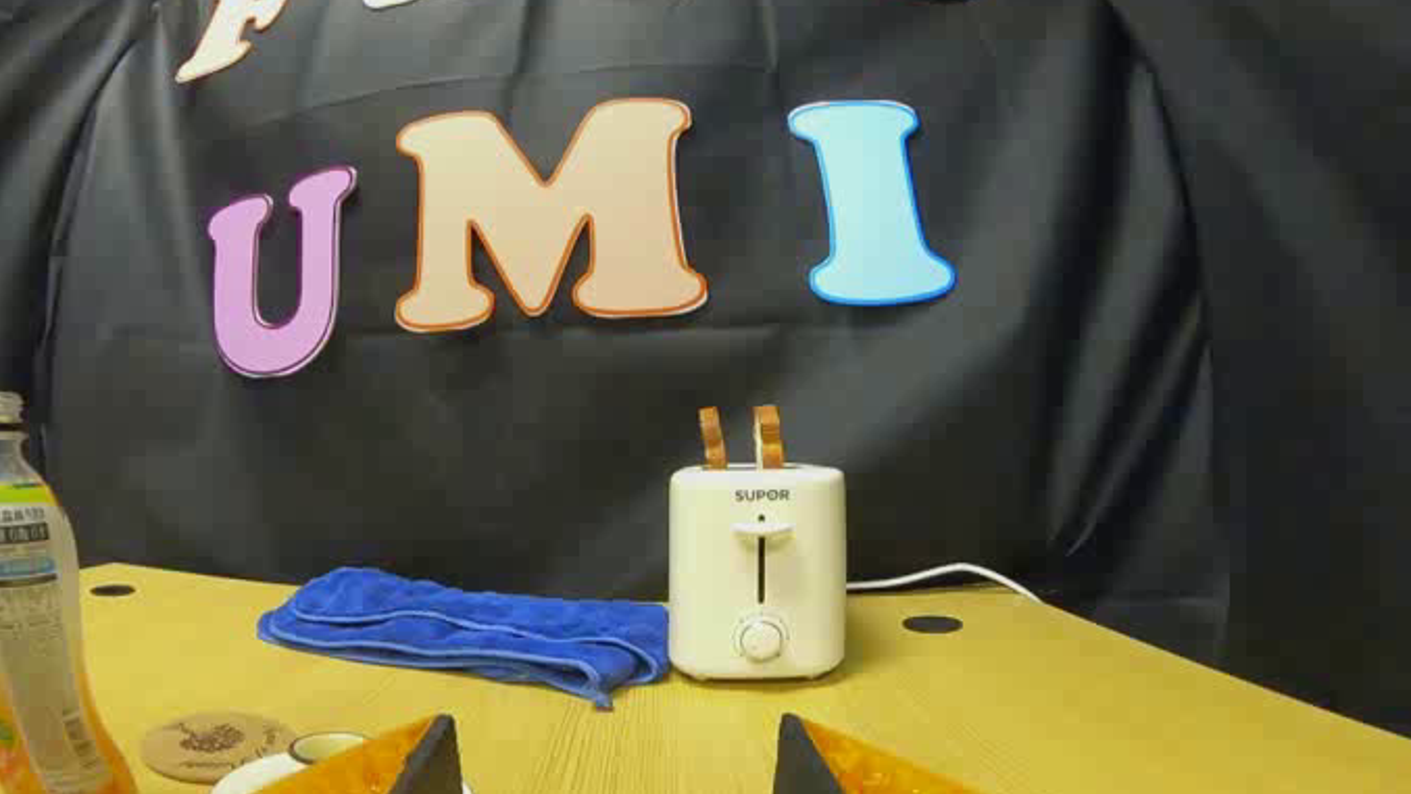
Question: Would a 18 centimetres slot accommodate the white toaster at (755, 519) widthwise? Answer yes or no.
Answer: Yes.

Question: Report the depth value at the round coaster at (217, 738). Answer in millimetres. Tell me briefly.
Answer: The round coaster at (217, 738) sits 280 millimetres from the camera.

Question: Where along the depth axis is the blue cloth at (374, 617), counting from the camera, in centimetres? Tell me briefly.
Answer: The blue cloth at (374, 617) appears at a camera distance of 49.8 centimetres.

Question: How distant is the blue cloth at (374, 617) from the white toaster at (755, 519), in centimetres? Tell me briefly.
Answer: From the white toaster at (755, 519) to the blue cloth at (374, 617) it is 31.7 centimetres.

